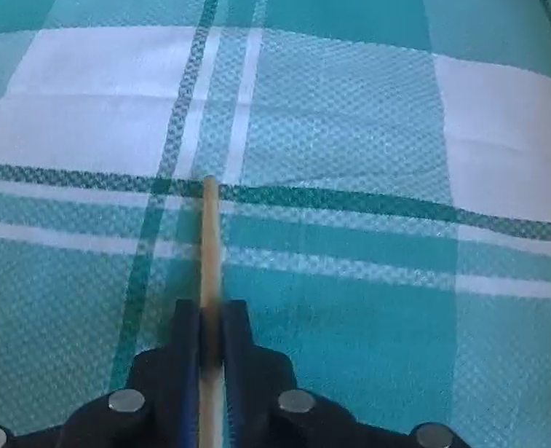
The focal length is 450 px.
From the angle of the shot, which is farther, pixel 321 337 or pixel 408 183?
pixel 408 183

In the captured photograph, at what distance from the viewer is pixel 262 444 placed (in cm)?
7.4

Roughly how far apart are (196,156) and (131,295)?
51 millimetres

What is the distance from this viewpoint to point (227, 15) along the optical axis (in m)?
0.177

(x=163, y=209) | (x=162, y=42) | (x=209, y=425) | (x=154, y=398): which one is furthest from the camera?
(x=162, y=42)

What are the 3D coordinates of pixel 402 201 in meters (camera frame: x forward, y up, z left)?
(0.145, 0.007, -0.042)

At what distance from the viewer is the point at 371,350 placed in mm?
126

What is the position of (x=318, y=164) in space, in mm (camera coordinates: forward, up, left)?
(151, 20, -15)

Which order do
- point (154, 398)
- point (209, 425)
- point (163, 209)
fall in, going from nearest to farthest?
point (154, 398) < point (209, 425) < point (163, 209)

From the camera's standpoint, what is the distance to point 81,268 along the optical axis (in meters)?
0.131

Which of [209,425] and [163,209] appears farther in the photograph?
[163,209]

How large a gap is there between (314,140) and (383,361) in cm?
7.7

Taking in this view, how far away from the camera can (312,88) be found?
6.36 inches

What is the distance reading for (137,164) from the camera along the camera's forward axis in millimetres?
146

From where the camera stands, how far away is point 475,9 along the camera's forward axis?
0.188m

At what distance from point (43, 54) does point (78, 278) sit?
4.14 inches

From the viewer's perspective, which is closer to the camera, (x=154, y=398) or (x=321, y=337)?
(x=154, y=398)

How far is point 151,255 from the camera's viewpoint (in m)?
0.134

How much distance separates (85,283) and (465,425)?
0.125 meters

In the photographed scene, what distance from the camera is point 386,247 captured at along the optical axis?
0.456ft

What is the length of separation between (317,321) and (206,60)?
0.351 feet

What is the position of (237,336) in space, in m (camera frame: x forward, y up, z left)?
(0.104, -0.027, 0.009)

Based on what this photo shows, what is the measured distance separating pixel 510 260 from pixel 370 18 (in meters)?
0.116
